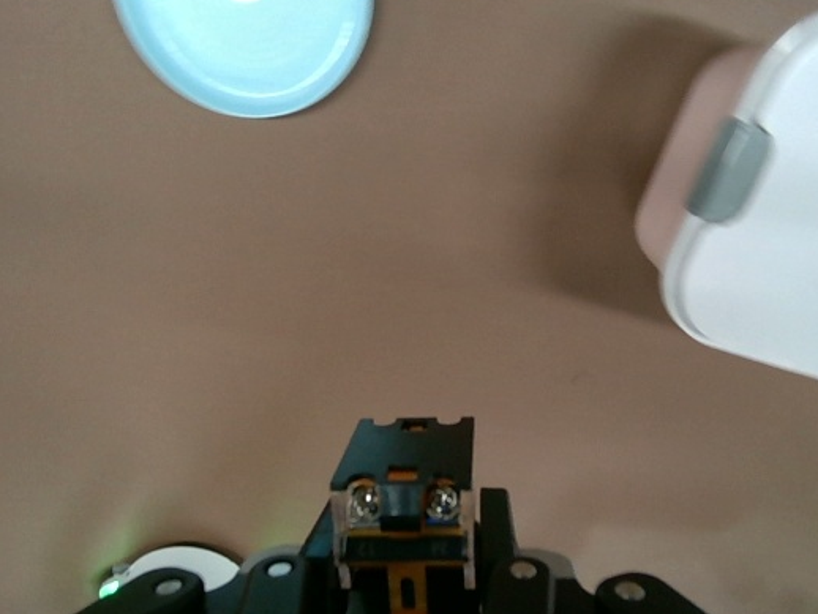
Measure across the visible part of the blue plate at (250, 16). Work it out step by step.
Real size ≈ 18.4 cm
Edges: (120, 22), (370, 22)
Size in pixels = 370 - 120 = 250 px
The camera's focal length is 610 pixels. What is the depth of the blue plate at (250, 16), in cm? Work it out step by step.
Distance = focal length · real size / size in pixels = 610 · 18.4 / 250 = 44.9 cm
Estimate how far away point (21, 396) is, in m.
0.587
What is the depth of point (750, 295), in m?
0.440
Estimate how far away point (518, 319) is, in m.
0.598
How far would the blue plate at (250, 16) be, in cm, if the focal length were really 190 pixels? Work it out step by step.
Distance = focal length · real size / size in pixels = 190 · 18.4 / 250 = 14.0 cm
